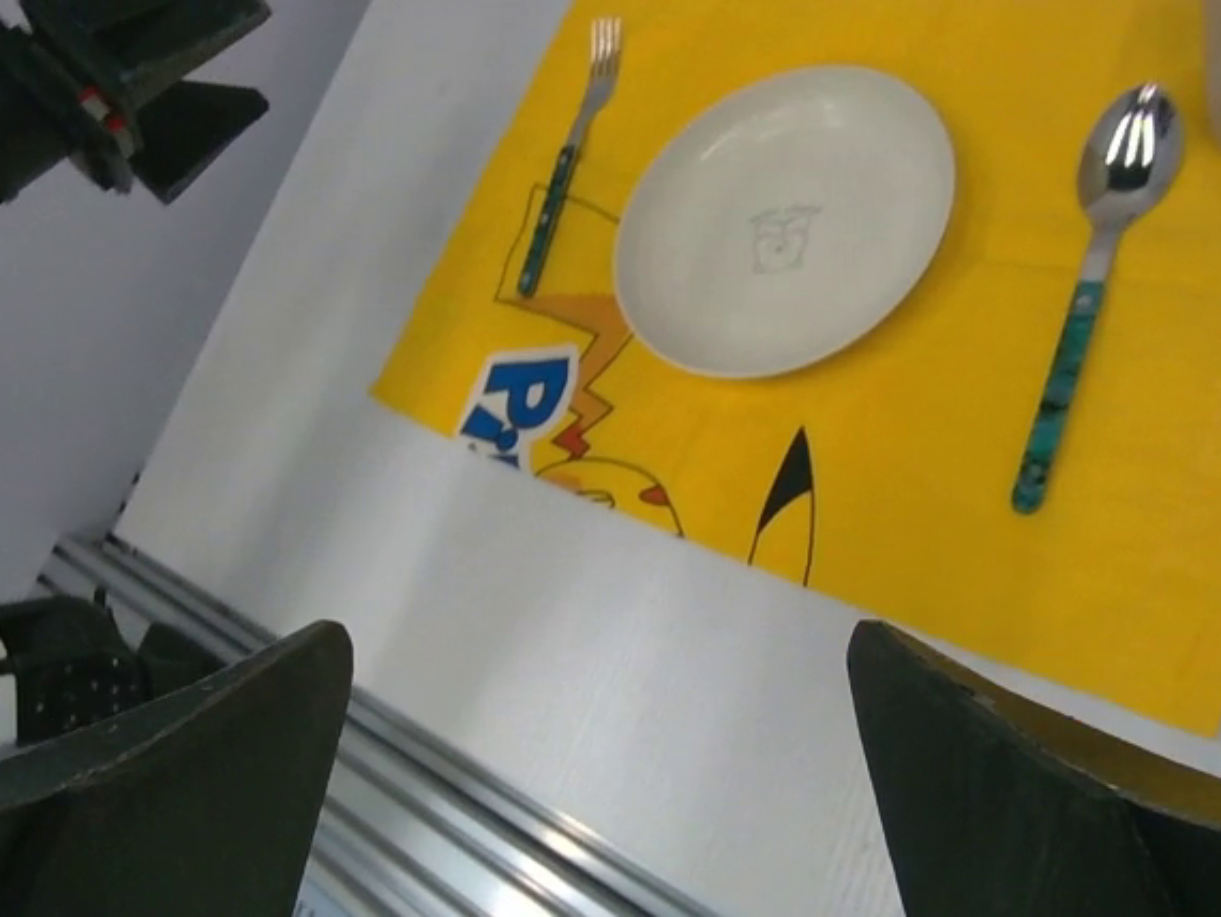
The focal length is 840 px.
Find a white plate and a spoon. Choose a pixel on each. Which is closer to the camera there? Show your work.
White plate: at (787, 219), depth ≈ 49.0 cm
Spoon: at (1129, 161), depth ≈ 39.1 cm
Compare the depths: 39.1 < 49.0
Closer: spoon
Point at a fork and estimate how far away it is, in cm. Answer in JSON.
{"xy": [598, 95], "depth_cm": 60.3}
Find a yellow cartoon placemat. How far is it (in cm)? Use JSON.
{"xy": [855, 476], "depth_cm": 42.9}
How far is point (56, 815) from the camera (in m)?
0.071
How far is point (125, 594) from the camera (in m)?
0.716
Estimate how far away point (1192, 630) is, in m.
0.340
